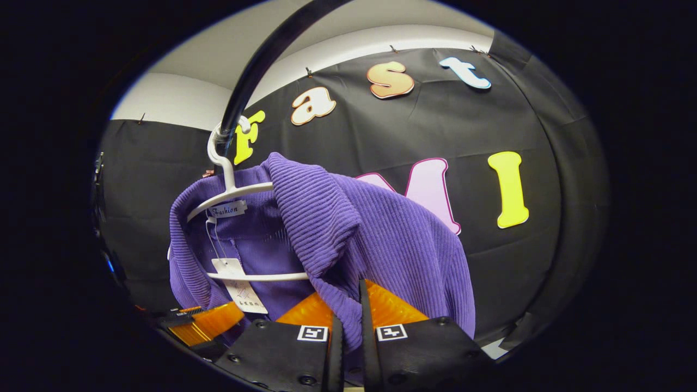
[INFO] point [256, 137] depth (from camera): 77.5cm.
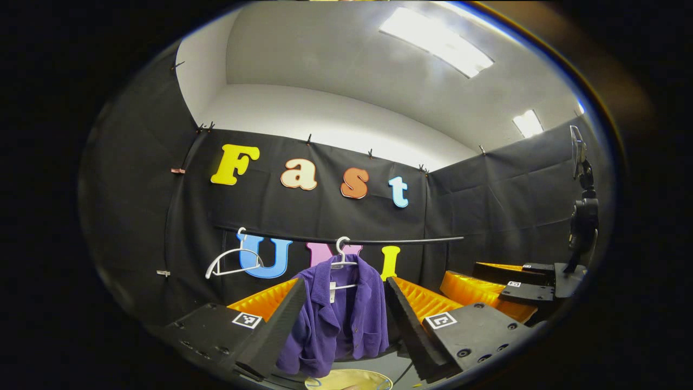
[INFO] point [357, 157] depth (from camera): 127.7cm.
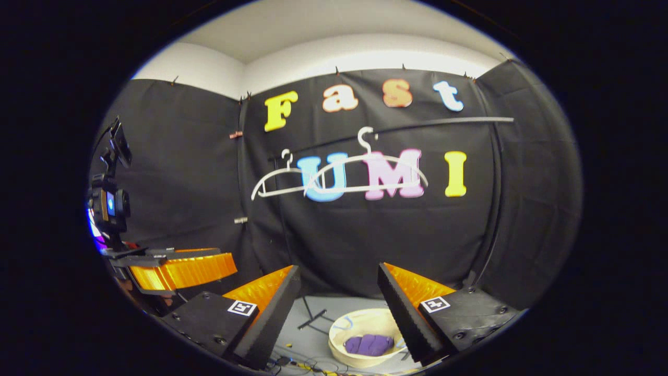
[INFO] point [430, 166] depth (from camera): 86.1cm.
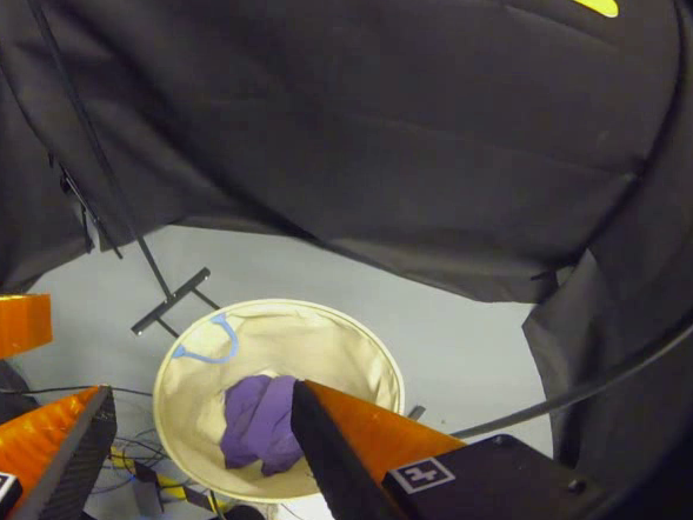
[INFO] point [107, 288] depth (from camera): 106.3cm.
